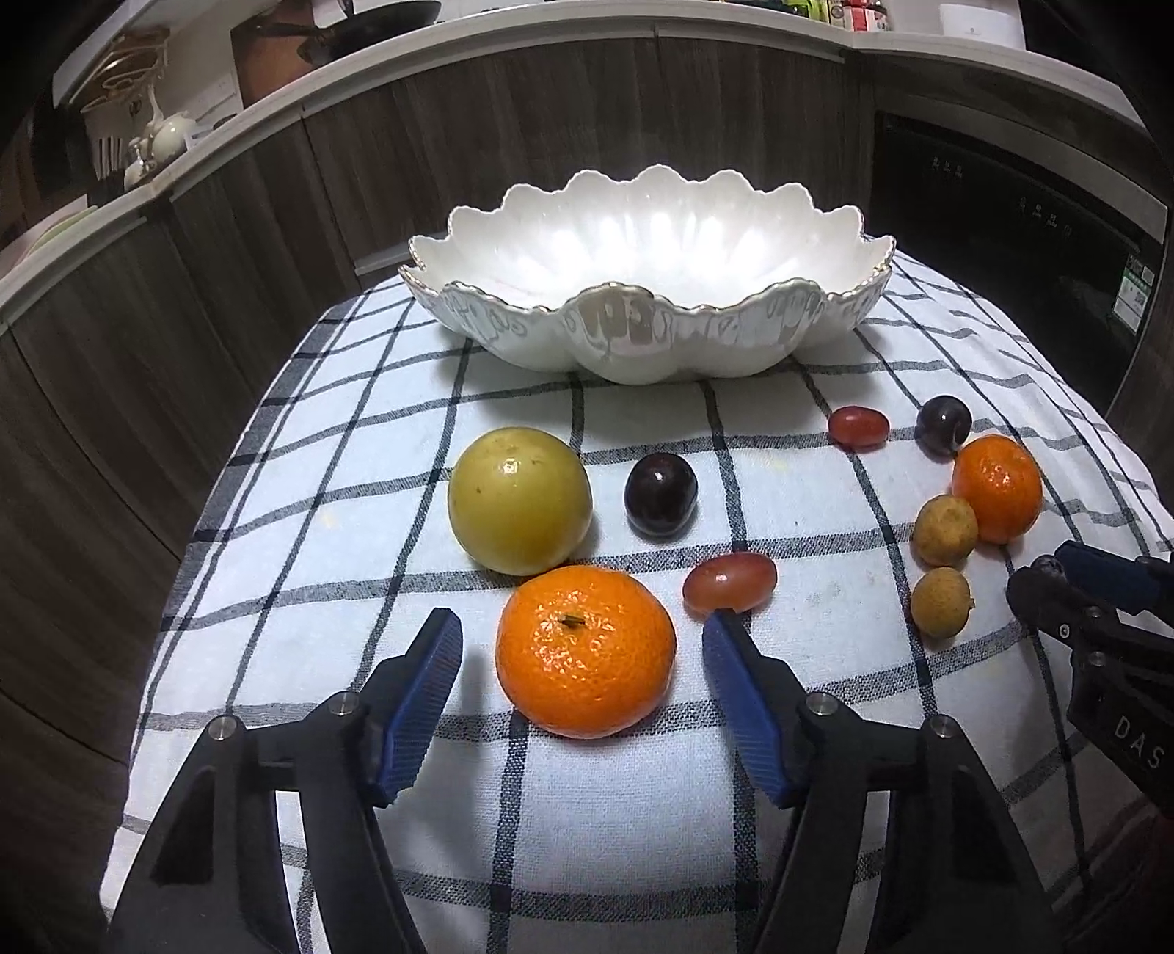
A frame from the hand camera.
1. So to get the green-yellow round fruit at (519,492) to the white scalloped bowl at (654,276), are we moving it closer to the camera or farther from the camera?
Farther
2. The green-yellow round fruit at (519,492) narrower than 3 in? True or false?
True
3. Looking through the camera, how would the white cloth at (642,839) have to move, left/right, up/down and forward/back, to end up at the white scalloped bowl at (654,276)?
Right: 1.4 in; up: 9.6 in; forward: 7.8 in
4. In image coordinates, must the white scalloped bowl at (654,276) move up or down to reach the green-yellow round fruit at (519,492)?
Down
